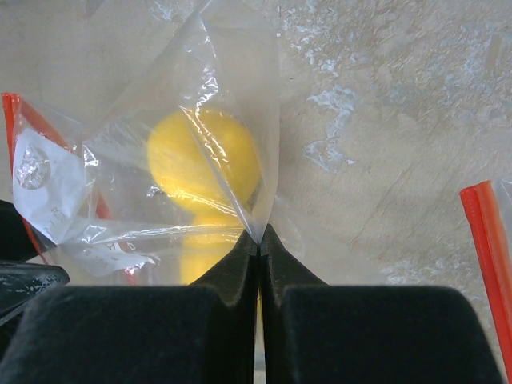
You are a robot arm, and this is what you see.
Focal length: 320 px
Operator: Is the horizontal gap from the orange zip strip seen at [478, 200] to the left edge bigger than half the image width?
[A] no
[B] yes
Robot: B
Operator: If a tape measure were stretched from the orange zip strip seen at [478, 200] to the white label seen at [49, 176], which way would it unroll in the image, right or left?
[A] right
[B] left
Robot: B
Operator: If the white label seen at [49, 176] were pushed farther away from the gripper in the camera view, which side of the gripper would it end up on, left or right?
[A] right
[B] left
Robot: B
